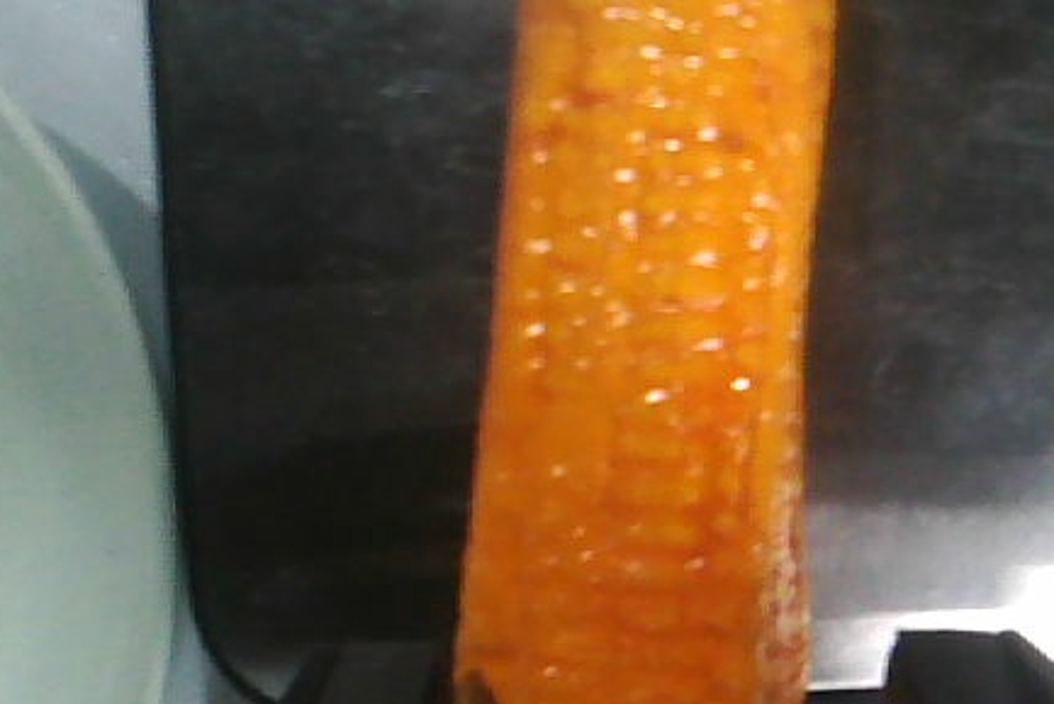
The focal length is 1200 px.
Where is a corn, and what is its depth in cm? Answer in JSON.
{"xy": [631, 646], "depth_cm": 12.2}
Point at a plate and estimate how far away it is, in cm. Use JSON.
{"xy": [20, 539], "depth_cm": 20.4}
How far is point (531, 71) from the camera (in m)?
0.13
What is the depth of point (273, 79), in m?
0.16
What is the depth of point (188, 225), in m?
0.17
